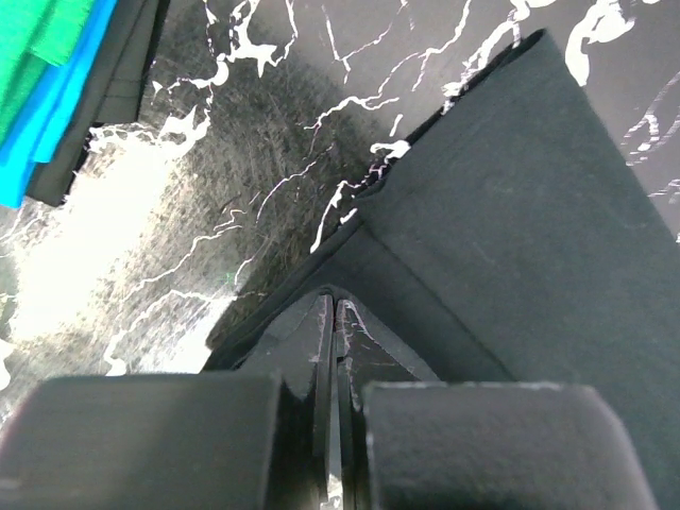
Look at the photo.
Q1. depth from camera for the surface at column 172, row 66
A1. ~0.184 m

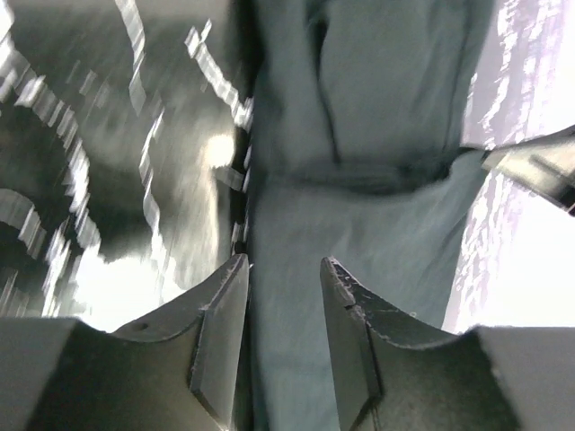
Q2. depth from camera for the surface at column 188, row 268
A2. ~0.173 m

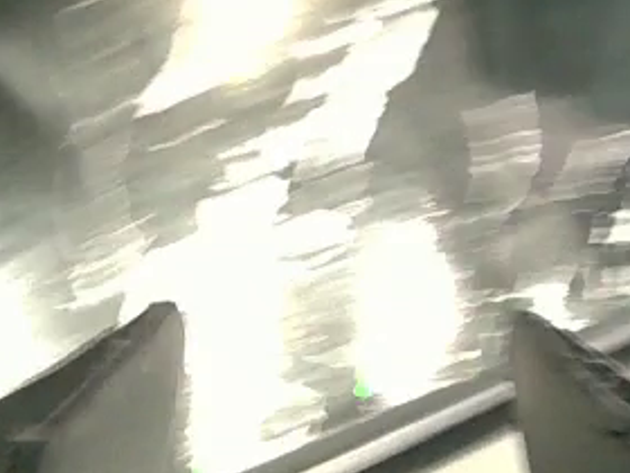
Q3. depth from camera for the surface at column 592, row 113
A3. ~0.257 m

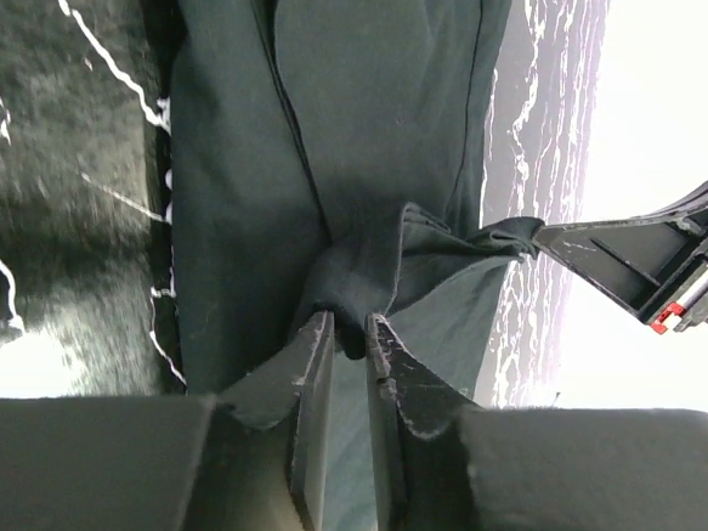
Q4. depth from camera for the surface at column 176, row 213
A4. ~0.164 m

